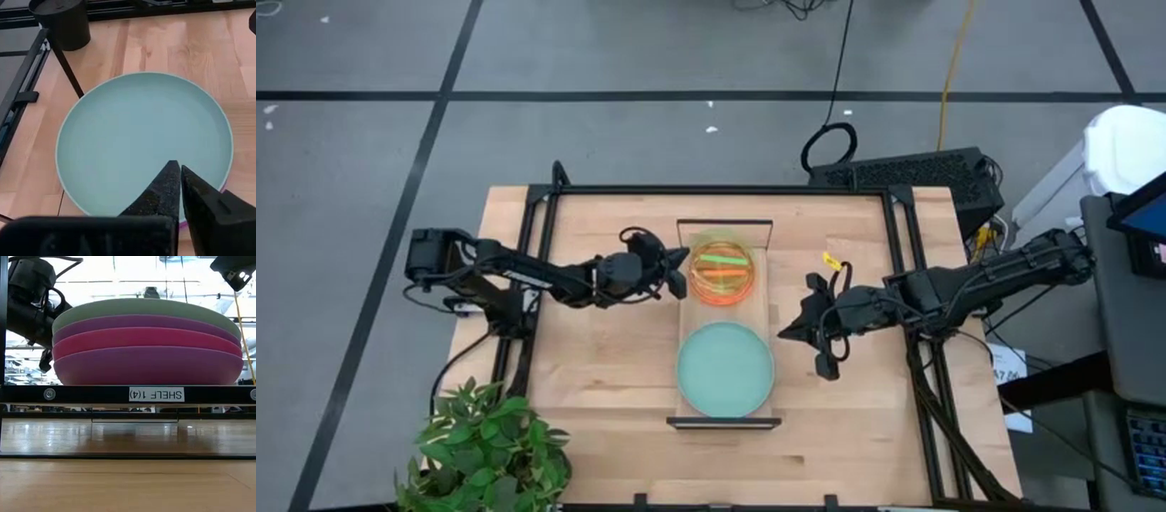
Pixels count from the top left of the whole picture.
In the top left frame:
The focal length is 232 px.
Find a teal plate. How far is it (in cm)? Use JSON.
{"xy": [141, 145], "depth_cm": 28.0}
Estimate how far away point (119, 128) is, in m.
0.289
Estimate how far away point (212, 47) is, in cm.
47.7
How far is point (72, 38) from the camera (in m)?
0.493
